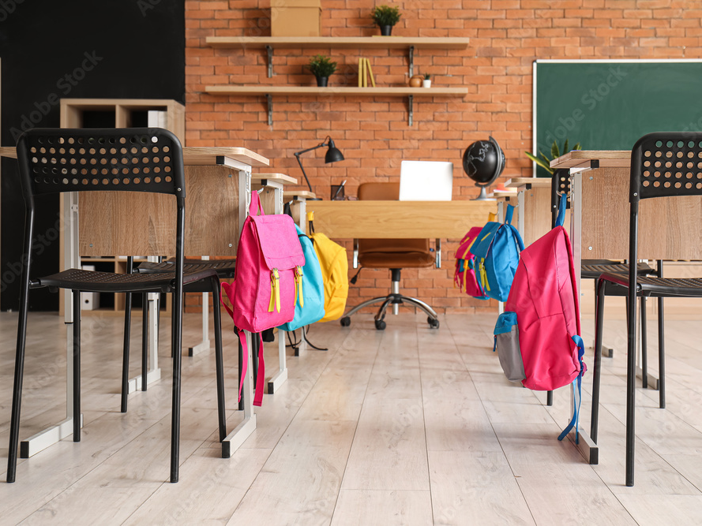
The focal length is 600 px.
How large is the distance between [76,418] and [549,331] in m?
1.37

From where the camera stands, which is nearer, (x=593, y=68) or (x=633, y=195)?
(x=633, y=195)

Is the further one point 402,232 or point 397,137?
point 397,137

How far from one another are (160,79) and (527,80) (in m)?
2.90

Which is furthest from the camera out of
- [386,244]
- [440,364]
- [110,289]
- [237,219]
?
[386,244]

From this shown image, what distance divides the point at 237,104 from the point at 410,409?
343cm

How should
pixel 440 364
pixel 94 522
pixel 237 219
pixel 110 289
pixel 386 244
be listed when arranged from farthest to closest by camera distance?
pixel 386 244
pixel 440 364
pixel 237 219
pixel 110 289
pixel 94 522

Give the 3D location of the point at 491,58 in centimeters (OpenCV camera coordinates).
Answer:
(111, -161, 471)

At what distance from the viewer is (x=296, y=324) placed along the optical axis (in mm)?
1921

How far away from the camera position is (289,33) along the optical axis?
464cm

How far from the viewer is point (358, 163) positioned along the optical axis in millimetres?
4762

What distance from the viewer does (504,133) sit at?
4717 millimetres

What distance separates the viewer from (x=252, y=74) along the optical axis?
190 inches

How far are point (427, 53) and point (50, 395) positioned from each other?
12.1 feet

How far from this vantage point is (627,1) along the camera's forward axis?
463 cm

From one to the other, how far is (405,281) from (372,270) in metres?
0.28

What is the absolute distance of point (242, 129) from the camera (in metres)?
4.83

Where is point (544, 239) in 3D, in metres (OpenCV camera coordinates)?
(0.54, -0.07, 1.68)

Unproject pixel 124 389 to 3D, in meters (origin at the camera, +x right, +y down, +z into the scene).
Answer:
(-0.77, 0.43, 2.07)

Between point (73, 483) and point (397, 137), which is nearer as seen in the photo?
point (73, 483)

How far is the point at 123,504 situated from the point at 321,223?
6.44 ft

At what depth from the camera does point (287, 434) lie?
1844mm

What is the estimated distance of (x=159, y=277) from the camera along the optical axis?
1.58m
